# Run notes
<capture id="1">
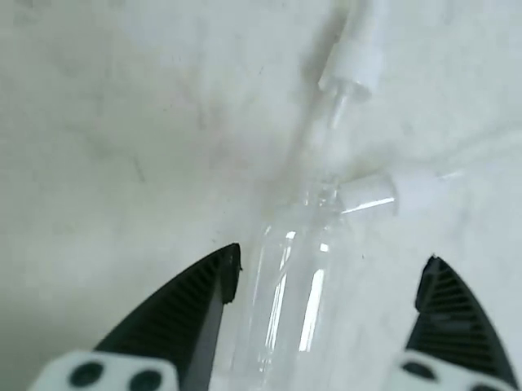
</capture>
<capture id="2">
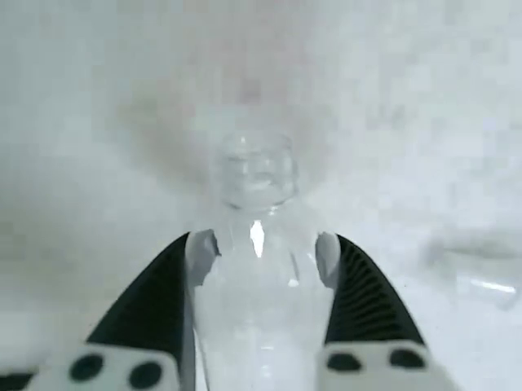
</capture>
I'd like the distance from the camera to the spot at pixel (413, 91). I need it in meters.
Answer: 0.13 metres
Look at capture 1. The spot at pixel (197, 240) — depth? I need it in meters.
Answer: 0.17 metres
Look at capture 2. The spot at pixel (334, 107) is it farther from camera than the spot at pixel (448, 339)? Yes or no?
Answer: No
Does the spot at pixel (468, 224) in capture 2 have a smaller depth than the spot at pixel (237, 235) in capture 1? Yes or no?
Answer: Yes
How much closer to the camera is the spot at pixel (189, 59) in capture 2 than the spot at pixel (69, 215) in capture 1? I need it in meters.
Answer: 0.04 metres
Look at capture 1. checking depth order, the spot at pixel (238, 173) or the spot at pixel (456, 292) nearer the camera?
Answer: The spot at pixel (456, 292)
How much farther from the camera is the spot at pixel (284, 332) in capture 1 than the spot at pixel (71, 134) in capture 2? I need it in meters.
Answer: 0.05 metres
